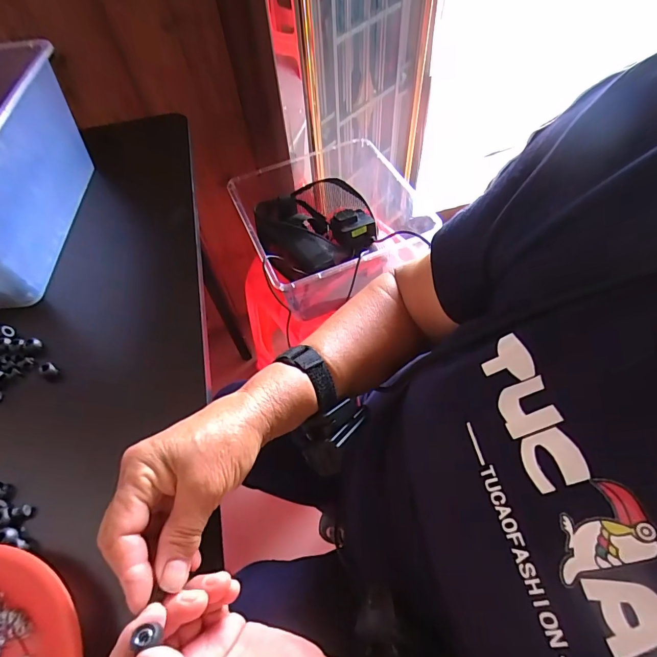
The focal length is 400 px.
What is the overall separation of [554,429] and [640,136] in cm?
13.6

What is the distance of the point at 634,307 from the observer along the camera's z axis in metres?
0.169

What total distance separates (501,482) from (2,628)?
1.134 ft

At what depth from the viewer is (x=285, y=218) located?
818 mm

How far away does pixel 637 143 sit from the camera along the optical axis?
17.6cm

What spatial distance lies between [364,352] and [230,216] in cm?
73.0

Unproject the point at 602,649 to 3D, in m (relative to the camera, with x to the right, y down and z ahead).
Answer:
(0.110, 0.129, 0.162)

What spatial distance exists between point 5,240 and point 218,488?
13.35 inches

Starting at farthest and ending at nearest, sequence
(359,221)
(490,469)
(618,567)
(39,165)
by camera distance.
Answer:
(359,221) > (39,165) > (490,469) > (618,567)

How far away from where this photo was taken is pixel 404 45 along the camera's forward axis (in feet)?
2.868

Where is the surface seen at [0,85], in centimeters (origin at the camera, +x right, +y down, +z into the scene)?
(-40.3, -29.9, 49.4)

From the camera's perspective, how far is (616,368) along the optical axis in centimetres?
17.5

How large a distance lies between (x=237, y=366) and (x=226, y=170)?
2.005 ft

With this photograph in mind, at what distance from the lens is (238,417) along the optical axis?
27.4 cm

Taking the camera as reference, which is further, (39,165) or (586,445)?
(39,165)

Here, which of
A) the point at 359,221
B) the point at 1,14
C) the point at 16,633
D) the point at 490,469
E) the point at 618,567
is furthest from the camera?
the point at 359,221

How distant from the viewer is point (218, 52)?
679 mm

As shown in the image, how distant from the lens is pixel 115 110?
67.6 centimetres

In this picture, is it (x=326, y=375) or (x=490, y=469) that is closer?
(x=490, y=469)

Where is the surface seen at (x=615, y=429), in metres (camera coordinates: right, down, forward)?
(0.124, 0.044, 0.174)

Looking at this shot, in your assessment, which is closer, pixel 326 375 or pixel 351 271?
pixel 326 375

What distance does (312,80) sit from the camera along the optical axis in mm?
753

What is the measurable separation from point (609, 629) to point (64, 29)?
83.4cm
